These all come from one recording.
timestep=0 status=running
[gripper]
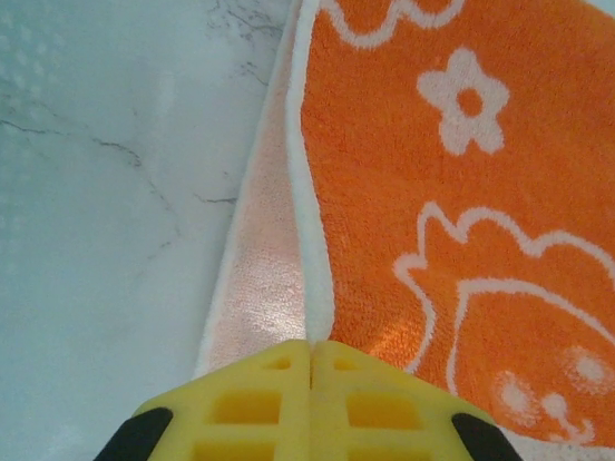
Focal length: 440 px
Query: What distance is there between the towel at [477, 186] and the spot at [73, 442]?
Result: Measured point to point, the towel at [477, 186] and the spot at [73, 442] are 18.9 cm apart.
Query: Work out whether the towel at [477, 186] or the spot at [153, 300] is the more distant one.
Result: When the towel at [477, 186] and the spot at [153, 300] are compared by camera distance, the farther is the towel at [477, 186].
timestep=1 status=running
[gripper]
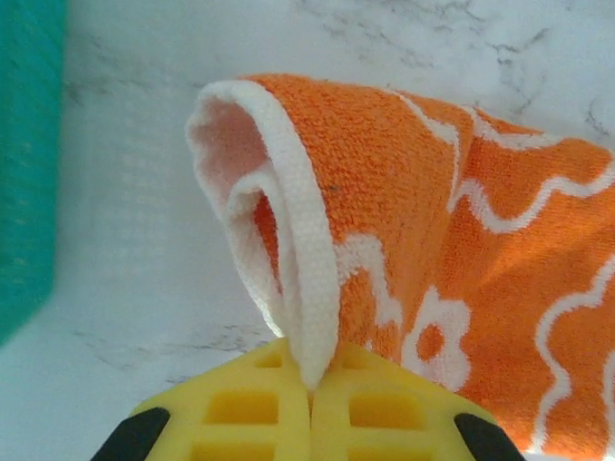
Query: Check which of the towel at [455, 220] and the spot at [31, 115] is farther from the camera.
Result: Checking the towel at [455, 220] against the spot at [31, 115], the farther from the camera turns out to be the towel at [455, 220].
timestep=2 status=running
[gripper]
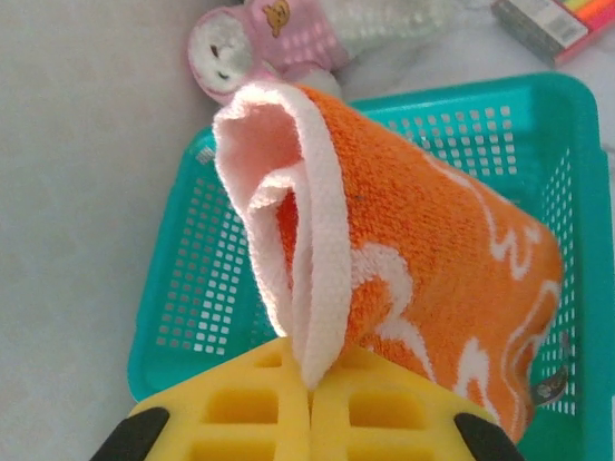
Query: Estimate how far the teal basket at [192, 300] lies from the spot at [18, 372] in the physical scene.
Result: The spot at [18, 372] and the teal basket at [192, 300] are 15.8 cm apart.
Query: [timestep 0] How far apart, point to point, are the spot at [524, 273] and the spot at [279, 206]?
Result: Straight-line distance, the spot at [524, 273] to the spot at [279, 206]: 11.1 cm.
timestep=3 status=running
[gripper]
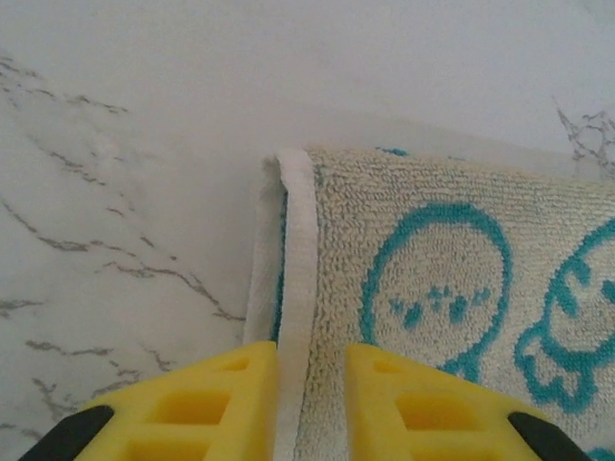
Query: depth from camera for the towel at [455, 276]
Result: The estimated depth of the towel at [455, 276] from the camera is 11.5 cm.
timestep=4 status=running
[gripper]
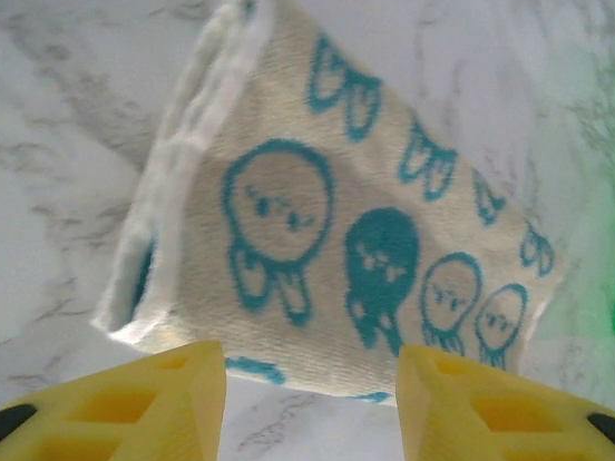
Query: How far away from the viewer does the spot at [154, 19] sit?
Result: The distance between the lens and the spot at [154, 19] is 13.5 cm.
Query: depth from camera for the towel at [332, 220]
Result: In camera coordinates, the towel at [332, 220] has a depth of 17.0 cm.
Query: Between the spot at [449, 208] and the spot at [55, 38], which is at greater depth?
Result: Checking the spot at [449, 208] against the spot at [55, 38], the farther from the camera turns out to be the spot at [449, 208].
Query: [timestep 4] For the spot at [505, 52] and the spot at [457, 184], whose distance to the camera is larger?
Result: Between the spot at [505, 52] and the spot at [457, 184], the greater distance from the camera belongs to the spot at [505, 52].
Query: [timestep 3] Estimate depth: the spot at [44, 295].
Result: The photo places the spot at [44, 295] at a depth of 8.9 cm.
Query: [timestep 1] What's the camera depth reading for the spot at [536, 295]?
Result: The z-distance from the camera to the spot at [536, 295] is 19.7 cm.
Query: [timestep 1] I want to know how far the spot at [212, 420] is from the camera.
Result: The spot at [212, 420] is at a depth of 7.0 cm.
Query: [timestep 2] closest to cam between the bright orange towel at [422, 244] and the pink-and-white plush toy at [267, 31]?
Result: Measured from the camera, the closer of the bright orange towel at [422, 244] and the pink-and-white plush toy at [267, 31] is the bright orange towel.
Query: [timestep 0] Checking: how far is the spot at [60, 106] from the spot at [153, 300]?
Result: The actual distance between the spot at [60, 106] and the spot at [153, 300] is close to 7.7 cm.
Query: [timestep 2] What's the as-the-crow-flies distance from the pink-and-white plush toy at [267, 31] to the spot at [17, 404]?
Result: The pink-and-white plush toy at [267, 31] and the spot at [17, 404] are 44.0 cm apart.
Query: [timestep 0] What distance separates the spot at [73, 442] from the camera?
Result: The camera depth at the spot at [73, 442] is 15.5 cm.
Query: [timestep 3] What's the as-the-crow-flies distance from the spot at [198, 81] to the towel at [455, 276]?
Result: The spot at [198, 81] and the towel at [455, 276] are 8.1 cm apart.
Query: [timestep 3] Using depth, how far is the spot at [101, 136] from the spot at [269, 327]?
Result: The distance from the spot at [101, 136] to the spot at [269, 327] is 5.7 cm.
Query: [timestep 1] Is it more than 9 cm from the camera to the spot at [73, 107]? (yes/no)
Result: yes
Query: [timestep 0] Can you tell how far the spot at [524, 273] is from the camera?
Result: The spot at [524, 273] has a depth from the camera of 18.9 cm.
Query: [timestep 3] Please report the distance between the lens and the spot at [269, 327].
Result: The depth of the spot at [269, 327] is 10.5 cm.
